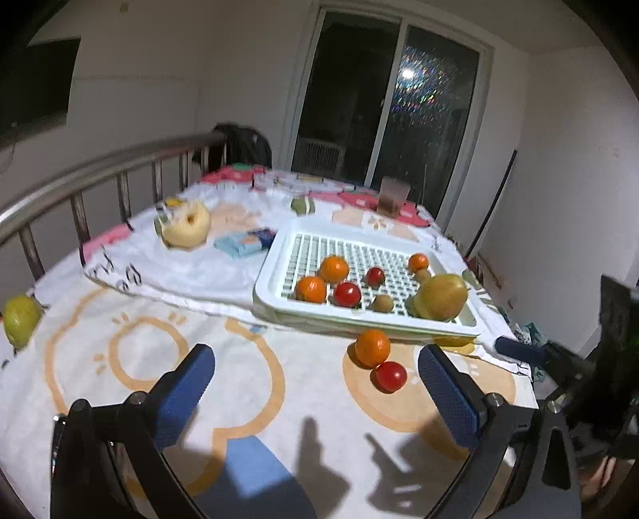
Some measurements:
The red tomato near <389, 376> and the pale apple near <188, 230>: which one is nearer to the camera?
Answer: the red tomato
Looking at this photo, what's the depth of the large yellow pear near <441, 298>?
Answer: about 28.2 cm
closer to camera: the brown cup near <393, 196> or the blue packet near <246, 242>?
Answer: the blue packet
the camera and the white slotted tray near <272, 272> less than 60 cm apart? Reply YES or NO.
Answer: YES
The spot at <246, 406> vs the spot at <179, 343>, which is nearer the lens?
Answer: the spot at <246, 406>
